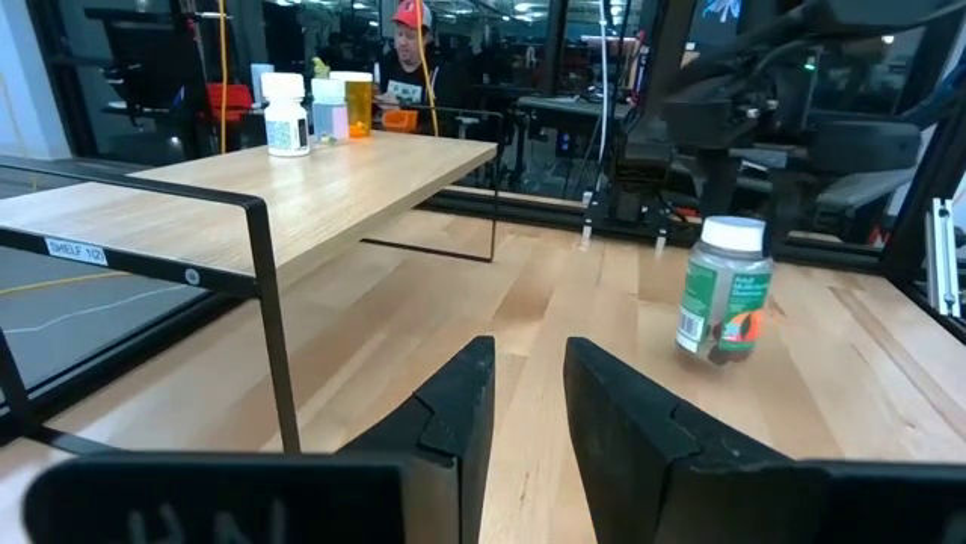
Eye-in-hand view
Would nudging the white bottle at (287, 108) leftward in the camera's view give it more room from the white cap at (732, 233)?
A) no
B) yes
B

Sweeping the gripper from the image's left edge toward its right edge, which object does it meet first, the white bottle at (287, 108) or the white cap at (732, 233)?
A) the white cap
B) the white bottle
B

